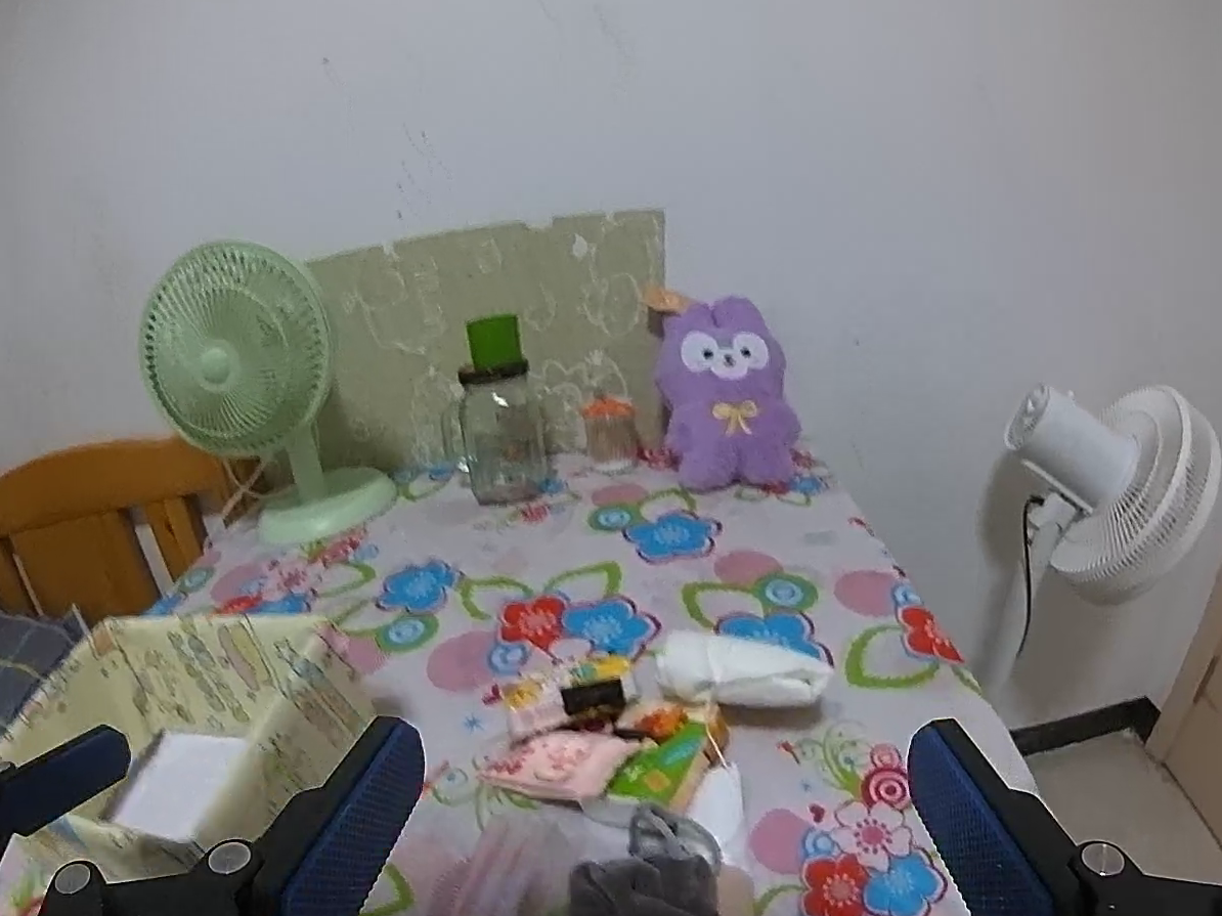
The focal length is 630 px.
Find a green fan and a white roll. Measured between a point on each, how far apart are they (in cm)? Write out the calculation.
Green fan: at (251, 390), depth ≈ 47.0 cm
White roll: at (741, 672), depth ≈ 30.1 cm
Gap in the image plane ≈ 45.9 cm
Depth gap = 47.0 - 30.1 = 16.9 cm
Total distance = sqrt(gap in the image plane^2 + depth gap^2) = sqrt(45.9^2 + 16.9^2) = 48.9 cm
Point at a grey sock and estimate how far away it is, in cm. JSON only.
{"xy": [650, 886], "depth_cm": 20.1}
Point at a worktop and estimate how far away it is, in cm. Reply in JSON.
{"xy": [752, 565], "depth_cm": 49.6}
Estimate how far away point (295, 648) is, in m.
0.287
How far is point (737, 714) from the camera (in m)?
0.349
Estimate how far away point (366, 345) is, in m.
0.673
